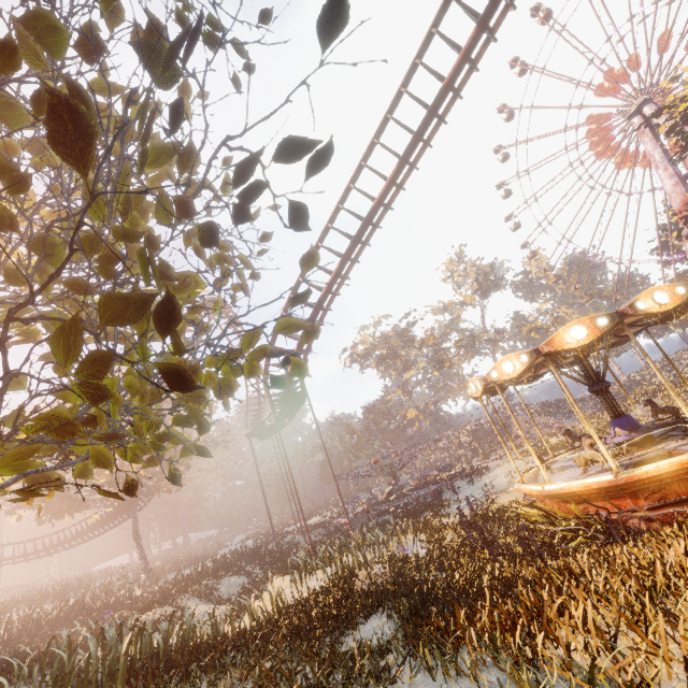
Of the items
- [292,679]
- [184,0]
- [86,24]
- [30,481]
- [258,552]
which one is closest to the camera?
[86,24]

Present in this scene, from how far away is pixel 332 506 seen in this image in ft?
147

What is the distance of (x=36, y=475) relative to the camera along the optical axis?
2611mm

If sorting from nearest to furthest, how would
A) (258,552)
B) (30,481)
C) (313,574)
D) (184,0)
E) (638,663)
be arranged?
(184,0), (30,481), (638,663), (313,574), (258,552)

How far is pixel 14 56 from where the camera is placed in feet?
3.15

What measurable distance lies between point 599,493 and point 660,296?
17.3 feet

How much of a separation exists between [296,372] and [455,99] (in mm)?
15094

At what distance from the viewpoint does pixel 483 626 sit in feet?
14.0

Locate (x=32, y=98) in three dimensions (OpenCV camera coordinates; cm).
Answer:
(-111, -88, 123)

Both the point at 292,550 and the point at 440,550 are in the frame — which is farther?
the point at 292,550

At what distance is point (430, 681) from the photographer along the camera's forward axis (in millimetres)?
3980

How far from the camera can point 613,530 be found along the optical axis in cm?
743

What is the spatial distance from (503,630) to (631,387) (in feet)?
236

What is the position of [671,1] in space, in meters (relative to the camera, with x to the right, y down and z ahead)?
(32.32, -33.81, 33.97)

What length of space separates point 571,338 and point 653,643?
749cm

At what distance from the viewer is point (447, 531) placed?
1553 cm

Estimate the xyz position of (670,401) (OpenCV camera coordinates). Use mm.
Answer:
(26423, 4658, 27859)

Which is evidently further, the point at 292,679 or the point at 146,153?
the point at 292,679

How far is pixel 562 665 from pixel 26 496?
4512mm

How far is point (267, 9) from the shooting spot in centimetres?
209

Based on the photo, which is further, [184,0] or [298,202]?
[184,0]

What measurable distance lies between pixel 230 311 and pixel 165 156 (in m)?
35.1

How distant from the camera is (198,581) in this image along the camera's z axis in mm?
20344
